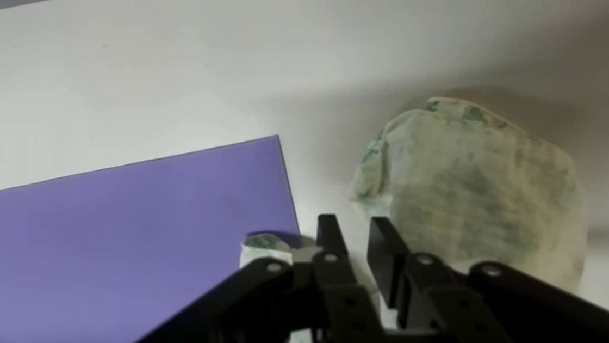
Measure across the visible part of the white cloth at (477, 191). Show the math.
True size ≈ 10.9 cm
Endpoints: (369, 146), (586, 237)
Size in the image = √((586 - 369)² + (237 - 146)²) = 235 px
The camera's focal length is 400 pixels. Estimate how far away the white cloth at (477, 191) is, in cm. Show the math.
Depth = focal length × true size / size in the image = 400 × 10.9 / 235 = 18.6 cm
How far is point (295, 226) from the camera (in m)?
0.225
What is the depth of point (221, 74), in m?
0.212
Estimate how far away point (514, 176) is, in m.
0.178
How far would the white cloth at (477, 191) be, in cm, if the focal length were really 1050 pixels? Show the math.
Depth = focal length × true size / size in the image = 1050 × 10.9 / 235 = 48.7 cm
